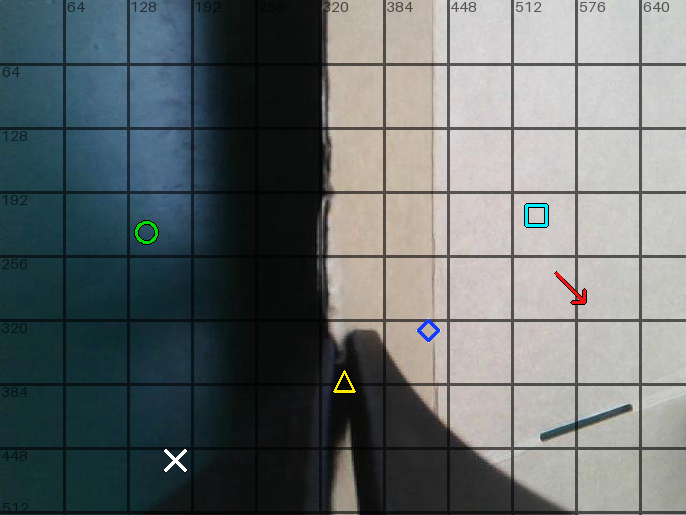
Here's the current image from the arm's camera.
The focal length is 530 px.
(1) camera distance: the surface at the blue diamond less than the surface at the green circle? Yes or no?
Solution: No
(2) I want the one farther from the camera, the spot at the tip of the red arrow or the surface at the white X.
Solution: spot at the tip of the red arrow
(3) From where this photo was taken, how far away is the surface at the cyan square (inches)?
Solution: 9.1
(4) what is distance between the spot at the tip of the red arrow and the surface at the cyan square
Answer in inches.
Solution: 2.1
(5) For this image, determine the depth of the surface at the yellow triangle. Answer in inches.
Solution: 4.5
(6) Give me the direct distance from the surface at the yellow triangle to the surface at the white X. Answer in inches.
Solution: 3.8
